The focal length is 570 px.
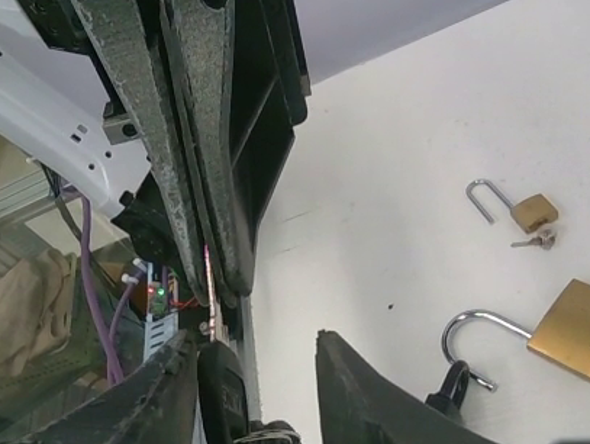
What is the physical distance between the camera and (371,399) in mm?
94

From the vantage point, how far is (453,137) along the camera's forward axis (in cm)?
59.8

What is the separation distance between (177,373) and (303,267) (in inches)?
18.09

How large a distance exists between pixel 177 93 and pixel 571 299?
377 mm

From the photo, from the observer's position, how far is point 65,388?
3.077ft

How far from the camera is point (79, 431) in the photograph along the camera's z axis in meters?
0.076

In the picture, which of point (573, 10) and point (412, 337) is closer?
point (412, 337)

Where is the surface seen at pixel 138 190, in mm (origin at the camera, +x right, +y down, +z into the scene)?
(-138, -27, 494)

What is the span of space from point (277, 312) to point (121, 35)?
0.417 meters

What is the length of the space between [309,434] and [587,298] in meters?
0.240

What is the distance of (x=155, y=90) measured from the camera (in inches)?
6.02

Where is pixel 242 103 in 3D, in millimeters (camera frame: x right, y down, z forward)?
(-16, -36, 178)

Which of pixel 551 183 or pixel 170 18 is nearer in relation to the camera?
pixel 170 18

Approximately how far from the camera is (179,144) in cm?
15.4

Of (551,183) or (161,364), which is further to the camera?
(551,183)

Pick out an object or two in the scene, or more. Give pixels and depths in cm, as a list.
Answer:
- small padlock (529, 211): 49.5 cm

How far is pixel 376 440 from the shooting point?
0.077 meters

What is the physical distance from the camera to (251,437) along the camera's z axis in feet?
0.424
